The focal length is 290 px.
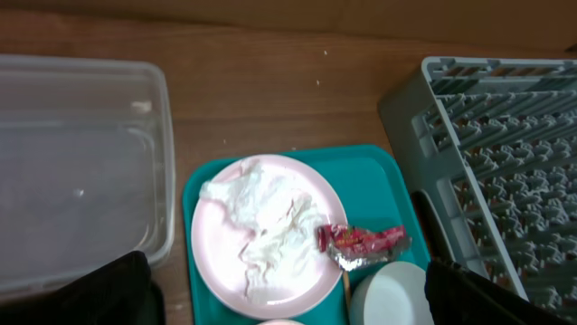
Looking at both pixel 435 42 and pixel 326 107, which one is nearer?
pixel 326 107

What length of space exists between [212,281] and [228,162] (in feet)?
0.444

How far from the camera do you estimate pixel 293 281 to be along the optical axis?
33.7 centimetres

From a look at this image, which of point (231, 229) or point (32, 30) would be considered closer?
point (231, 229)

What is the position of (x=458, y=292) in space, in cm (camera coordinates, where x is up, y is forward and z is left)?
(-3.5, 7.8, -4.6)

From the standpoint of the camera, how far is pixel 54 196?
1.009 ft

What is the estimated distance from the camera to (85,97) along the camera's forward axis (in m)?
0.303

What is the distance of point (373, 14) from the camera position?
490mm

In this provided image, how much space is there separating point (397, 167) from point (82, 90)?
0.398 metres

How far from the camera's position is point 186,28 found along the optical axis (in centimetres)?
43.4

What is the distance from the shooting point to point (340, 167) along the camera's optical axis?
16.54 inches

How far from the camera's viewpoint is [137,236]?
31.6cm

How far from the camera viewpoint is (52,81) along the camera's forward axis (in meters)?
0.266

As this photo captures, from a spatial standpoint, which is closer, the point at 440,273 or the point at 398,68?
the point at 440,273

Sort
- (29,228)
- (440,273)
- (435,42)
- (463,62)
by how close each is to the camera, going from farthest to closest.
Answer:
(435,42) > (463,62) > (29,228) > (440,273)

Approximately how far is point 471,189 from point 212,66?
379 millimetres

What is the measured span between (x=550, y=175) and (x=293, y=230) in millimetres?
481

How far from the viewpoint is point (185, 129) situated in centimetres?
37.9

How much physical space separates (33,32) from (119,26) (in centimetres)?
9.8

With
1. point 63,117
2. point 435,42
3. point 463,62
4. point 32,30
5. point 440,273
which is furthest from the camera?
point 435,42

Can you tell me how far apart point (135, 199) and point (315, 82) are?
306 millimetres

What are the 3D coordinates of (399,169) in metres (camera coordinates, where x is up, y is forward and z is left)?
(-0.011, 0.428, -0.162)

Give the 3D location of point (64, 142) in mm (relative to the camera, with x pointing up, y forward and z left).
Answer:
(23, 329, 253)
